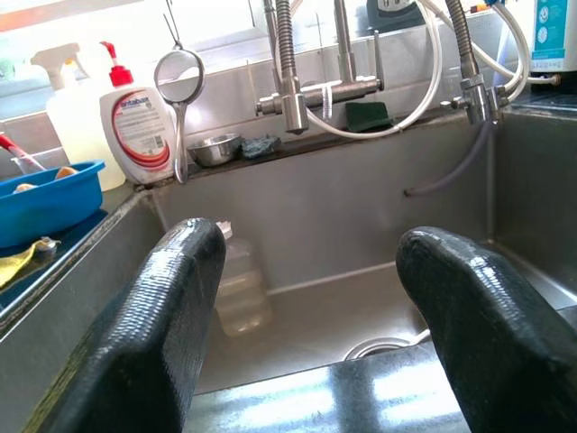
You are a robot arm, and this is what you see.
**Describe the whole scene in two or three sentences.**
Two black gripper fingers reach over a large stainless steel sink that has a clear plastic bottle in it. Taps and hoses run along the back, with a small metal bowl and a strainer on the ledge near a white bottle with a red pump top. A blue plastic basin sits on the left beside the sink.

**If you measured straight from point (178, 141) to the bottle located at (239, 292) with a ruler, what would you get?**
roughly 23.5 centimetres

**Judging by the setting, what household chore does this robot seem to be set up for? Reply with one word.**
Cleaning

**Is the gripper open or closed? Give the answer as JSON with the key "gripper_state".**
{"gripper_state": "open"}

